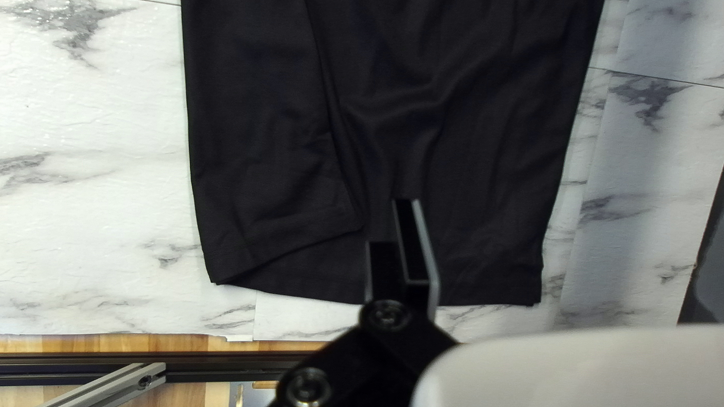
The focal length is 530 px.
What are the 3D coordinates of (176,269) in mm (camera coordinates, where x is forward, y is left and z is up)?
(444, 157, -56)

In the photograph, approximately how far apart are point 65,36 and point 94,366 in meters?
0.268

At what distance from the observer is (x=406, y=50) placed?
1.467ft

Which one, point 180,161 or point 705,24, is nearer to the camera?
point 180,161

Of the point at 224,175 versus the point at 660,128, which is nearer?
the point at 224,175

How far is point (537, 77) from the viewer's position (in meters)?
0.481

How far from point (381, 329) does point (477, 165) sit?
1.327 ft

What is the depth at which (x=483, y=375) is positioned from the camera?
7.5 centimetres

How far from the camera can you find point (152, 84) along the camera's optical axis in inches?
15.97

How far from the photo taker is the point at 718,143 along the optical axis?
0.551 m

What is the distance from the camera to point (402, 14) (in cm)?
44.0

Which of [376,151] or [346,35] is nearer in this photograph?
[346,35]

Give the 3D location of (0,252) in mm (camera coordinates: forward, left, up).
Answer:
(406, 283, -38)

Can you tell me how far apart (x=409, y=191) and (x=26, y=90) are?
31.3 cm

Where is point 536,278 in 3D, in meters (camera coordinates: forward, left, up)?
(0.531, -0.172, -0.074)

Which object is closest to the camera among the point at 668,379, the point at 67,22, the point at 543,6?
the point at 668,379

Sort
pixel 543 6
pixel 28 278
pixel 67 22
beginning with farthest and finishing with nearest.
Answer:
1. pixel 543 6
2. pixel 28 278
3. pixel 67 22

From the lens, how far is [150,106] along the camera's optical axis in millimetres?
409

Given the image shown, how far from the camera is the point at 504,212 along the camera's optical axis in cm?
50.7

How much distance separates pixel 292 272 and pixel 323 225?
1.93 inches

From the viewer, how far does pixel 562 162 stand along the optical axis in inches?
20.02

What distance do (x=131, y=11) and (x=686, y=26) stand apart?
0.487 m
